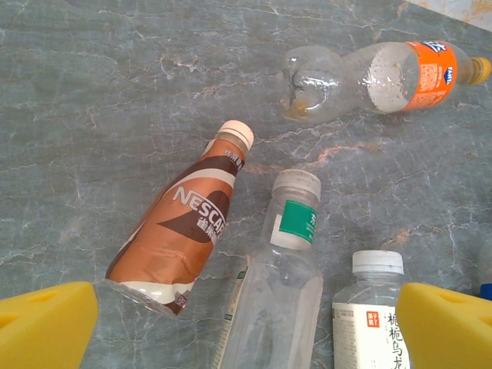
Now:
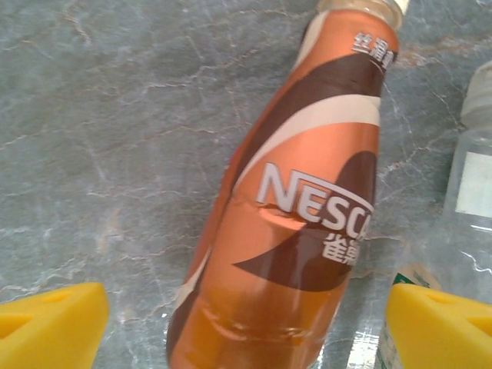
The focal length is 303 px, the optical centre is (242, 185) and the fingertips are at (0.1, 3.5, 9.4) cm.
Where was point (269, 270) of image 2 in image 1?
[172, 225]
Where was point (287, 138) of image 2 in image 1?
[190, 179]
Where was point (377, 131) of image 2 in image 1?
[231, 189]
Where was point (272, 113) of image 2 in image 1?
[186, 171]
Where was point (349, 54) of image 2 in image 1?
[222, 155]
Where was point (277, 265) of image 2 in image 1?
[176, 224]
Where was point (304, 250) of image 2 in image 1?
[188, 219]
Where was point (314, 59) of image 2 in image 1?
[208, 154]
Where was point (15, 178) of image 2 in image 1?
[18, 187]
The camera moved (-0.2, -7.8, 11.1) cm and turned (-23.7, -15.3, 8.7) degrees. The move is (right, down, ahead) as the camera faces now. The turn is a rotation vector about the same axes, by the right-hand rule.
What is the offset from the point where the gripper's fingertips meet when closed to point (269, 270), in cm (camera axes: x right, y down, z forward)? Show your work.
Match in image 1: (172, 225)
Lens distortion: small
With the camera's turn undone = (172, 225) rotated by (23.7, 15.3, -8.7) degrees = (251, 101)
Disparity in y = 101 - 270 = -169 px
Pixels from centre = 101 - 185 = -84 px
Depth = (focal length * move down - pixels from centre * move ahead) / disparity = (303 * (-7.8) - (-84) * 11.1) / (-169) = (-2363.4 - (-932.4)) / (-169) = -1431 / (-169) = 8.5 cm
Right of the camera = (x - centre x) * depth / focal length = (269 - 242) * 8.5 / 303 = 0.8 cm
Down from the camera = (y - centre y) * depth / focal length = (270 - 185) * 8.5 / 303 = 2.4 cm
From the fingertips = (right, down, depth) - fingertips = (0.8, 2.4, 8.5) - (0.1, 3.5, 9.4) = (0.7, -1.1, -0.9) cm
If I closed now, would that point be between the fingertips? maybe
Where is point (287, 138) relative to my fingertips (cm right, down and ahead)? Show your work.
Match in image 1: (190, 179)
Lens distortion: small
With the camera's turn undone = (190, 179) rotated by (23.7, 15.3, -8.7) degrees = (261, 48)
Disparity in y = 48 - 138 = -90 px
Pixels from centre = 48 - 185 = -137 px
Depth = (focal length * move down - pixels from centre * move ahead) / disparity = (303 * (-7.8) - (-137) * 11.1) / (-90) = (-2363.4 - (-1520.7)) / (-90) = -842.7 / (-90) = 9.4 cm
Right of the camera = (x - centre x) * depth / focal length = (287 - 242) * 9.4 / 303 = 1.4 cm
Down from the camera = (y - centre y) * depth / focal length = (138 - 185) * 9.4 / 303 = -1.5 cm
From the fingertips = (right, down, depth) - fingertips = (1.4, -1.5, 9.4) - (0.1, 3.5, 9.4) = (1.3, -5.0, 0.0) cm
If I closed now, would that point be between the fingertips? no
